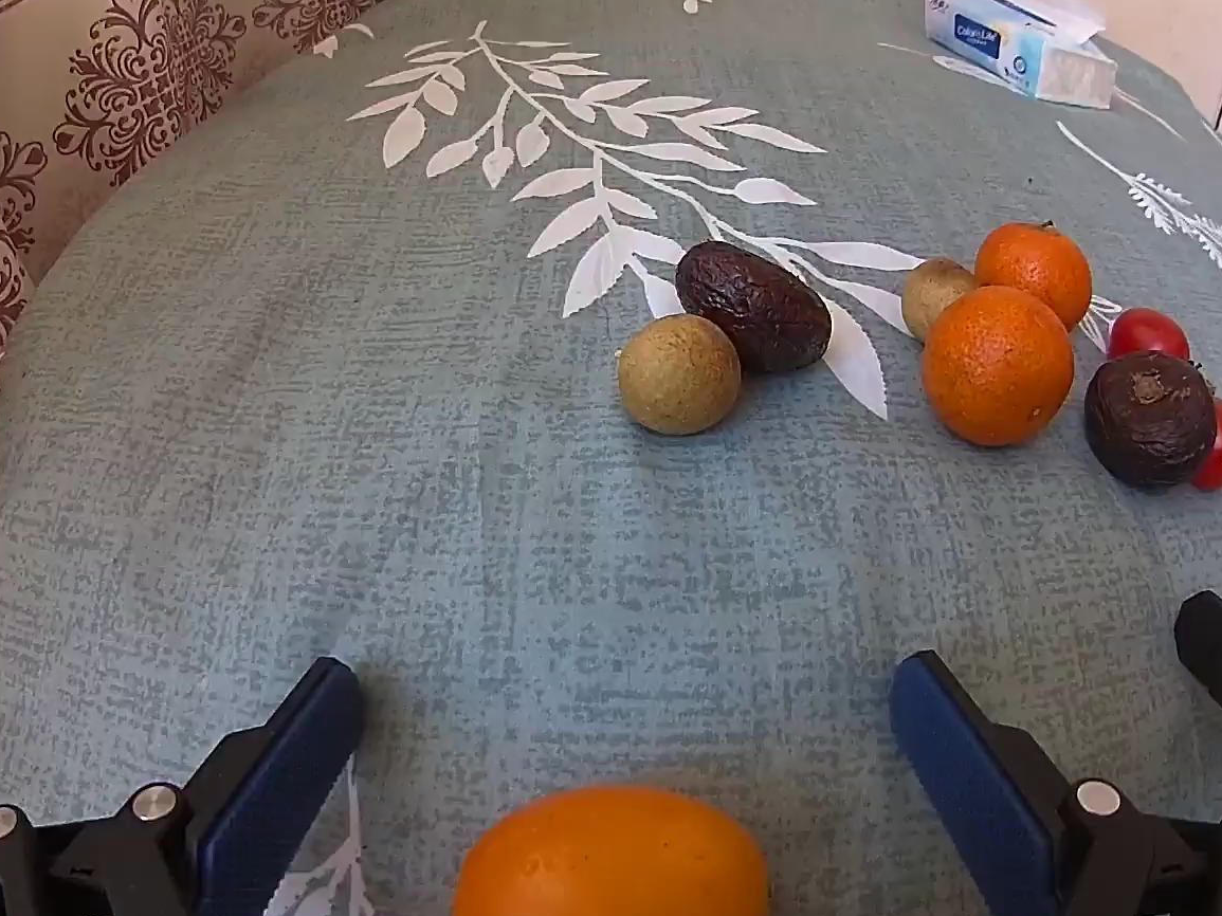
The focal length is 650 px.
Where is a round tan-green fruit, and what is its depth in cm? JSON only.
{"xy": [681, 372], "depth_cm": 13.1}
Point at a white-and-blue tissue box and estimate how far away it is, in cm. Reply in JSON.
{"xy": [1028, 34], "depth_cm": 28.3}
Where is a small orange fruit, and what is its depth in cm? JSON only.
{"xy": [1028, 258], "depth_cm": 15.3}
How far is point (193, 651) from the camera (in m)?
0.109
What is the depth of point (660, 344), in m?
0.131
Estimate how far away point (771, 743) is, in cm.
10.4
